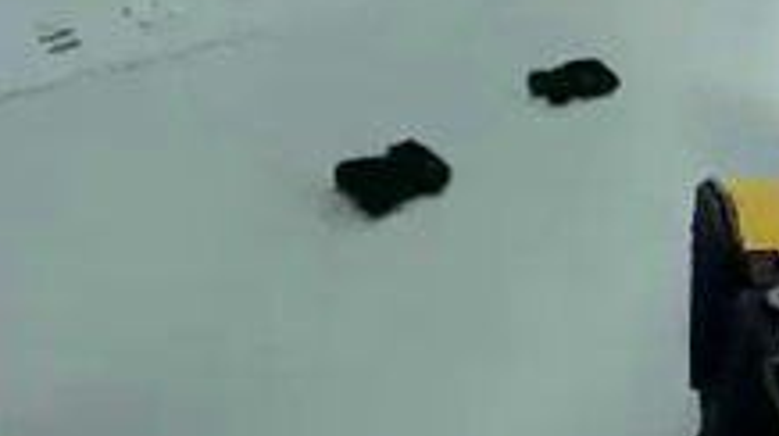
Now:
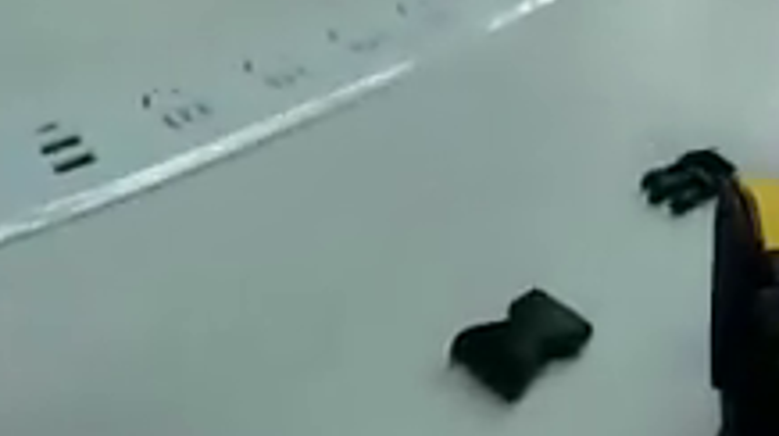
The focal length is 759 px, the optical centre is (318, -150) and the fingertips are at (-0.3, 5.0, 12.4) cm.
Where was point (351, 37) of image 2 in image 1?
[360, 13]
